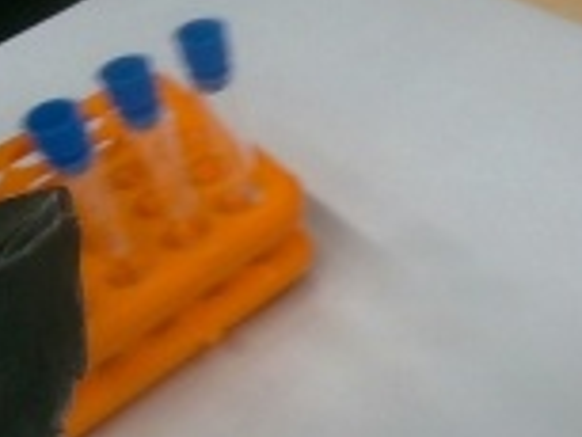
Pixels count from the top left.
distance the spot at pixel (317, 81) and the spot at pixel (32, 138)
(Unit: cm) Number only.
20.8
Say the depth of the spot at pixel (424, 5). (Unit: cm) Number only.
45.3
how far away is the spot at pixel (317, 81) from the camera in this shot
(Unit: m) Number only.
0.425
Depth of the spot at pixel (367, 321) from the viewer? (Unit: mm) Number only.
311
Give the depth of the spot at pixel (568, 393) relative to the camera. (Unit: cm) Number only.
27.0
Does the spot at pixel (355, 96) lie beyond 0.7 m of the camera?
no
